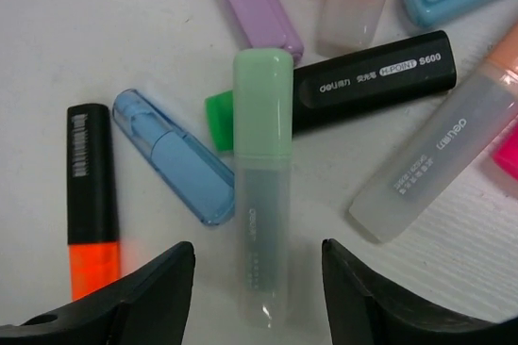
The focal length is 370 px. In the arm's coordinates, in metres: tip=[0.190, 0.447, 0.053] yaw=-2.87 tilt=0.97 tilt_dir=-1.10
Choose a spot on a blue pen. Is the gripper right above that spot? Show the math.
Blue pen: pixel (196, 174)
Spot straight below the gripper: (266, 247)
Gap right in the image ≈ -0.034 m
Gap up in the image ≈ 0.033 m
Image right, in the arm's axes = (cos(yaw), sin(yaw)) = (cos(-2.87), sin(-2.87)) = (-0.963, -0.268)
Image up, in the arm's axes = (-sin(yaw), cos(yaw)) = (0.268, -0.963)
Move = gap right × image right + gap up × image up = -0.034 × (-0.963, -0.268) + 0.033 × (0.268, -0.963) = (0.042, -0.023) m
New position = tip + move = (0.190, 0.447) + (0.042, -0.023) = (0.232, 0.424) m
Distance to move = √(0.042² + (-0.023)²) = 0.048 m
Lined up (within 0.02 m)? 0.048 ≥ 0.02, so no
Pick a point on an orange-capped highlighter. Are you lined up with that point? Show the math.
Orange-capped highlighter: pixel (93, 245)
Spot straight below the gripper: (266, 247)
Gap right in the image ≈ -0.091 m
Gap up in the image ≈ 0.000 m
Image right, in the arm's axes = (cos(yaw), sin(yaw)) = (cos(-2.87), sin(-2.87)) = (-0.963, -0.268)
Image up, in the arm's axes = (-sin(yaw), cos(yaw)) = (0.268, -0.963)
Move = gap right × image right + gap up × image up = -0.091 × (-0.963, -0.268) + 0.000 × (0.268, -0.963) = (0.088, 0.024) m
New position = tip + move = (0.190, 0.447) + (0.088, 0.024) = (0.278, 0.471) m
Distance to move = √(0.088² + 0.024²) = 0.091 m
Lined up (within 0.02 m)? 0.091 ≥ 0.02, so no
